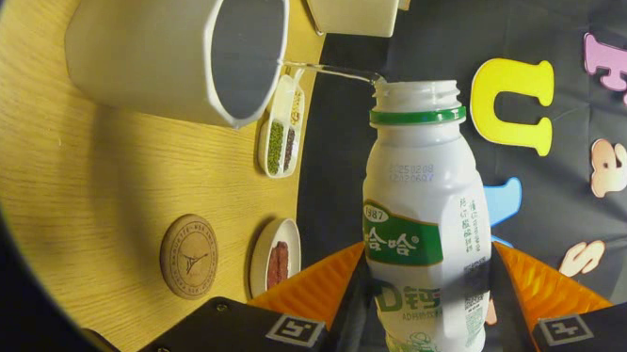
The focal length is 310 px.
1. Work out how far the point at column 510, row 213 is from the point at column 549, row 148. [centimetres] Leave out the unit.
26.9
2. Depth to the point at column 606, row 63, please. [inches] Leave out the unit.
26.3
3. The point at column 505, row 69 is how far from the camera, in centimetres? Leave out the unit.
73.7
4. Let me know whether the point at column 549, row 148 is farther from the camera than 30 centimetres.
Yes.
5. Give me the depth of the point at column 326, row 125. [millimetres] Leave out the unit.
809
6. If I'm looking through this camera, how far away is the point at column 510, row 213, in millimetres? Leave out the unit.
755
